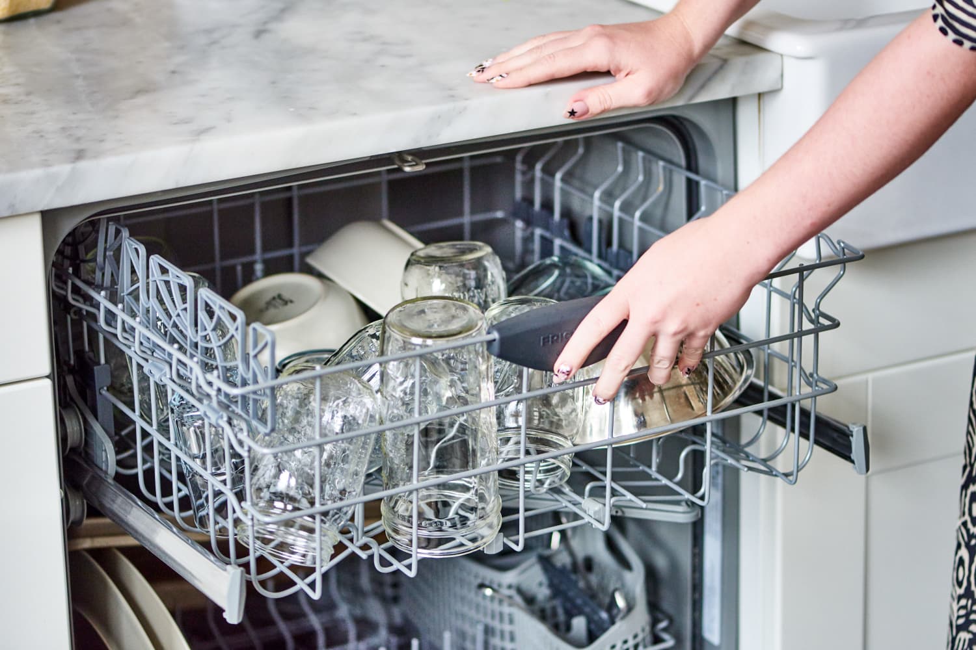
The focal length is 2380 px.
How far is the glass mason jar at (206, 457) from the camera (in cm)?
155.2
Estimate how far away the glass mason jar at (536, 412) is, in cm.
159.9
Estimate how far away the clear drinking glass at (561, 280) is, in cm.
177.2
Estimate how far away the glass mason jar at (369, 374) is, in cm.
161.3
